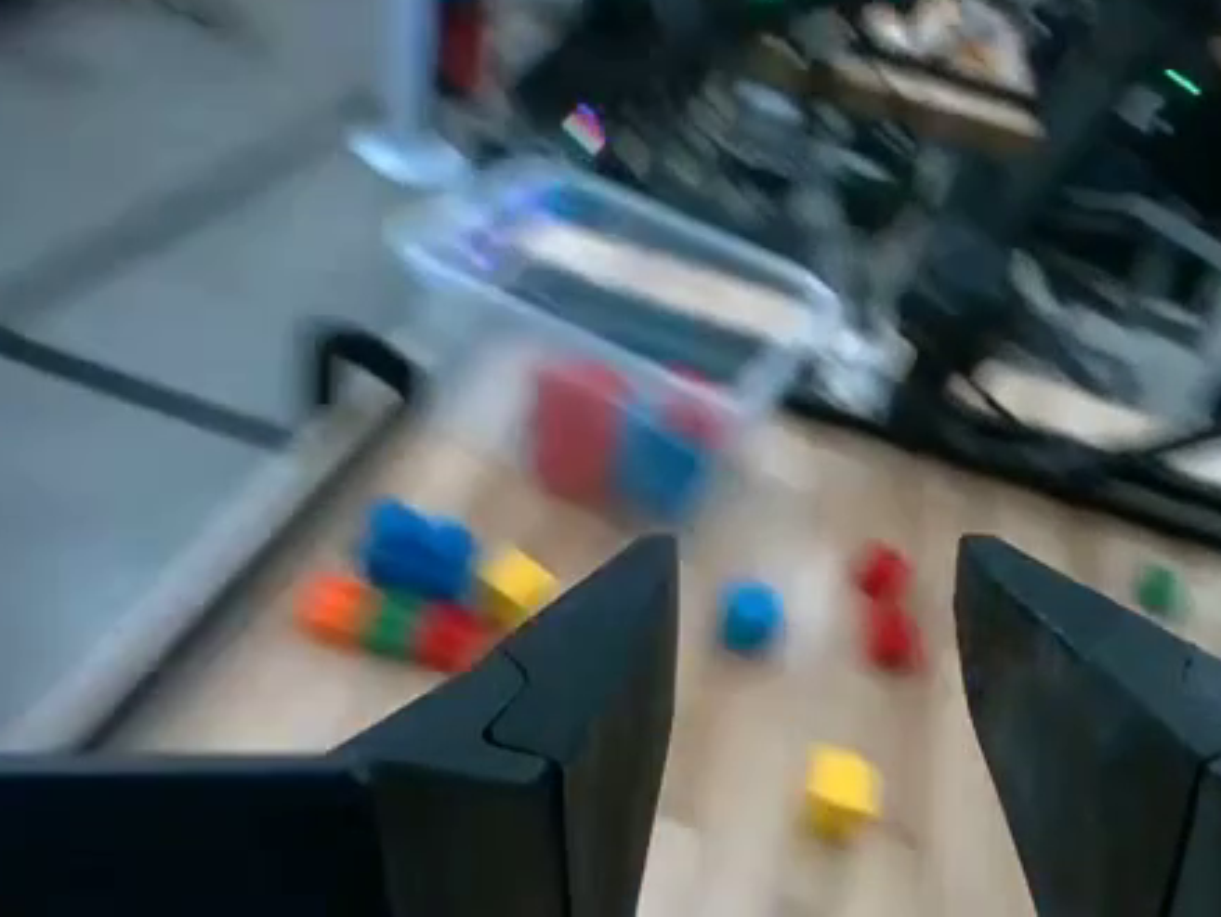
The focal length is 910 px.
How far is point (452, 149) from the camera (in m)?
2.933
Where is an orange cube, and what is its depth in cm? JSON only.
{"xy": [338, 606], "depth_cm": 50.6}
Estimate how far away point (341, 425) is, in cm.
62.8
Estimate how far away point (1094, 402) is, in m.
0.897
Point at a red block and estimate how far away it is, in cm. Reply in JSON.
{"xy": [581, 388], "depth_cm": 57.1}
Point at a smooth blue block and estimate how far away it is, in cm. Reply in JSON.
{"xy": [748, 597], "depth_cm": 56.3}
